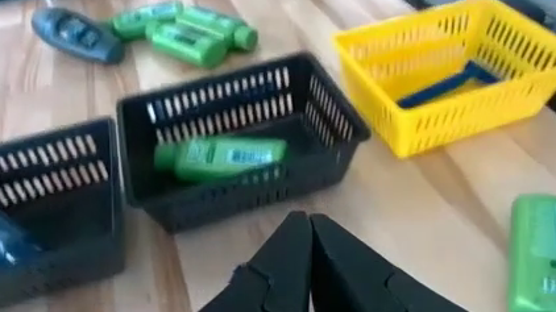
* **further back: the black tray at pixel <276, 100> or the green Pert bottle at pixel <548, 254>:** The black tray
